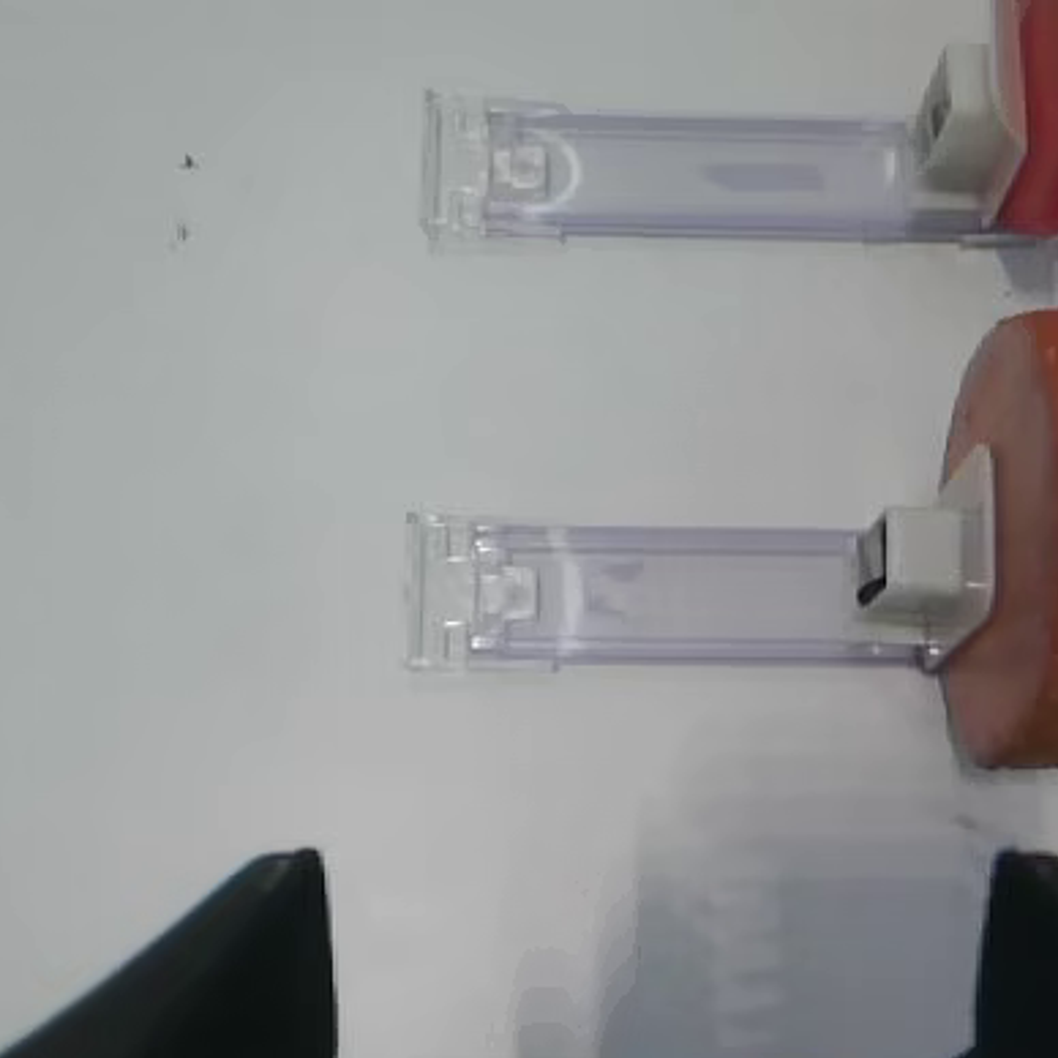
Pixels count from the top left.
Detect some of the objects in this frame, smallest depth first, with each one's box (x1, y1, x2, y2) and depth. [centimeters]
- clear plastic rail: [406, 453, 993, 671]; 28.6 cm
- clear plastic rail: [423, 93, 987, 243]; 35.3 cm

